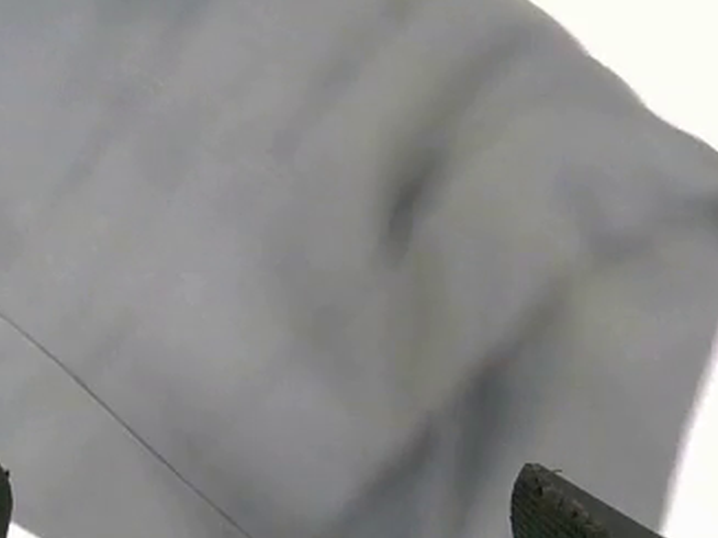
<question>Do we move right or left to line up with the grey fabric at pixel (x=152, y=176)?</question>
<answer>Left, that's it.</answer>
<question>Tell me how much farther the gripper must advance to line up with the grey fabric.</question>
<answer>It's 5.3 inches.</answer>
